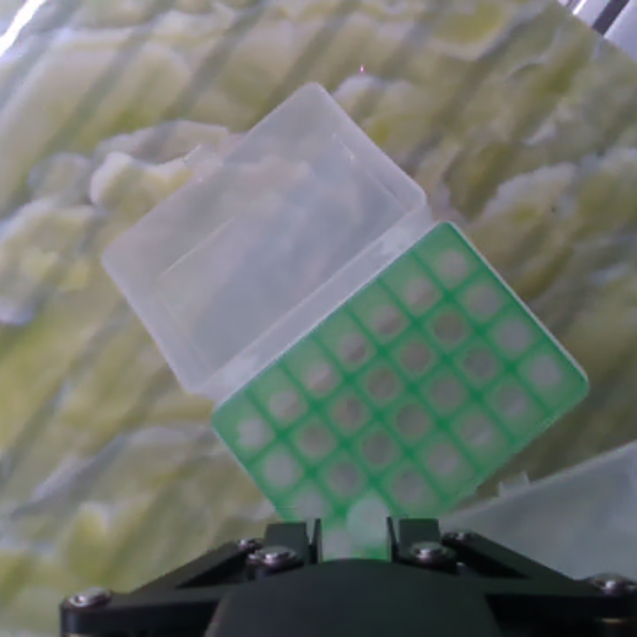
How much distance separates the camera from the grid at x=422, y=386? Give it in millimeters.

~306mm

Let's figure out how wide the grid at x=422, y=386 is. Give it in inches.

~3.4in

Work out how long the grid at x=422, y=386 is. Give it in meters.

~0.122m

